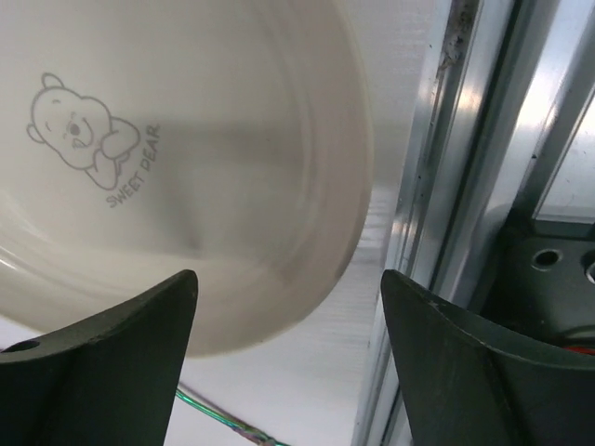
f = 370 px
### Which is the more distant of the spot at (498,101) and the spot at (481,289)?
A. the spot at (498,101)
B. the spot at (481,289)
B.

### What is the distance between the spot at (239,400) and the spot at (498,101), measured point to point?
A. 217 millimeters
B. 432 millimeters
A.

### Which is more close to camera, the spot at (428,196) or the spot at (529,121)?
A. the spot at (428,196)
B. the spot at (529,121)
B.

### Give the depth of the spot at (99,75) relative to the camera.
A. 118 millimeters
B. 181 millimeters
A.

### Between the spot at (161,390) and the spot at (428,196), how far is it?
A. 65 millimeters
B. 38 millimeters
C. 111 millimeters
C.

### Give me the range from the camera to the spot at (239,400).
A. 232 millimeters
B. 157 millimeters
A.

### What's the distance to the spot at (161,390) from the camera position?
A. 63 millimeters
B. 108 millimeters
B.

